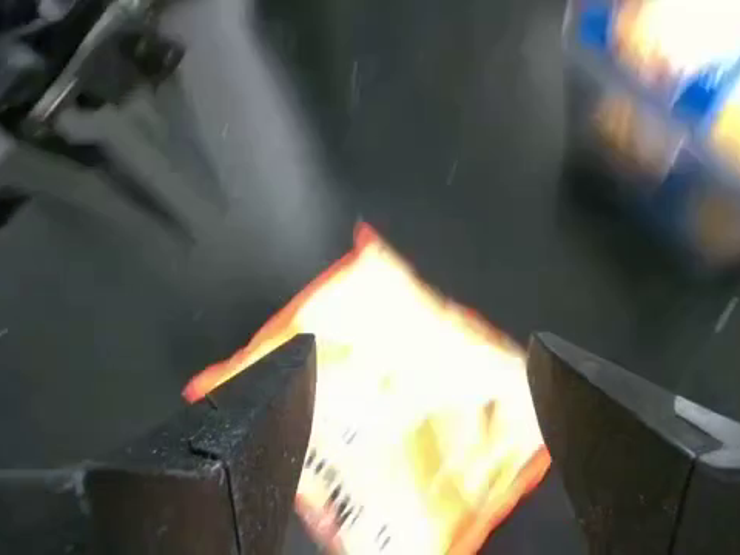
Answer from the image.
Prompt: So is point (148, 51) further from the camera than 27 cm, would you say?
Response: no

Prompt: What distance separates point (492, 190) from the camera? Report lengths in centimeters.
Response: 29.8 cm

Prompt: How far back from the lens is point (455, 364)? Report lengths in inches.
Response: 9.2 in

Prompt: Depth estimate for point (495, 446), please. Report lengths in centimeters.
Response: 21.2 cm

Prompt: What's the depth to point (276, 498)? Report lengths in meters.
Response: 0.079 m

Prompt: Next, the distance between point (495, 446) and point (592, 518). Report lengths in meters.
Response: 0.136 m

